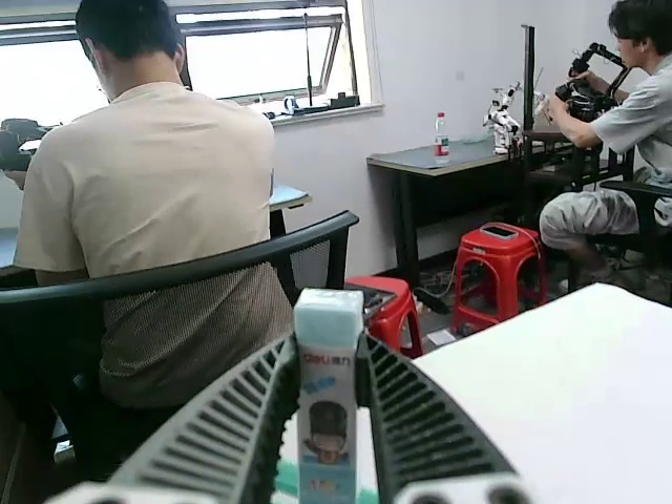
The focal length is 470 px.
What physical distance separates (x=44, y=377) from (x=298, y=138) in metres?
1.809

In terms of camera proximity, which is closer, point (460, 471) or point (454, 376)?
point (460, 471)

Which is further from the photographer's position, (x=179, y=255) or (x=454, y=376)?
(x=179, y=255)

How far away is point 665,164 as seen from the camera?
1498mm

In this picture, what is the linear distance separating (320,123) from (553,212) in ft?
3.803

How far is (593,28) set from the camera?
8.823 feet

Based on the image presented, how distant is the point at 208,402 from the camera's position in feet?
0.315

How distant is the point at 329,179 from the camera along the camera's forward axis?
238.1 centimetres

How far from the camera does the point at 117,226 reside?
0.803 m

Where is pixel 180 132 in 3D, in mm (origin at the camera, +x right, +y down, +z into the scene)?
(-280, -216, 849)

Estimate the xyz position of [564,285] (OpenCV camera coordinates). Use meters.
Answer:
(0.998, 0.138, 2.085)

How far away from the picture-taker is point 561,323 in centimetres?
68.0

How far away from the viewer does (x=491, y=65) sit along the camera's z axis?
102.20 inches

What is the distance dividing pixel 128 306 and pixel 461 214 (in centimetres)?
205.6

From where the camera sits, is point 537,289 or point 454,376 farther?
point 537,289

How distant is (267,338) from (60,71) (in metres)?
1.737

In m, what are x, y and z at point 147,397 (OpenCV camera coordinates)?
(-0.290, 0.220, 0.729)

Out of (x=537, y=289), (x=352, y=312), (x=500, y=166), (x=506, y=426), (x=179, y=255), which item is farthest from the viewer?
(x=500, y=166)

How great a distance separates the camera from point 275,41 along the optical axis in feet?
7.441

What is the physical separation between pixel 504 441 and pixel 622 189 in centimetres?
134.8

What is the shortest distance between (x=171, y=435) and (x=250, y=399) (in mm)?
17

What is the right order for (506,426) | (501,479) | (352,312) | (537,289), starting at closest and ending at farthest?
(501,479) < (352,312) < (506,426) < (537,289)

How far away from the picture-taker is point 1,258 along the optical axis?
144.8 cm
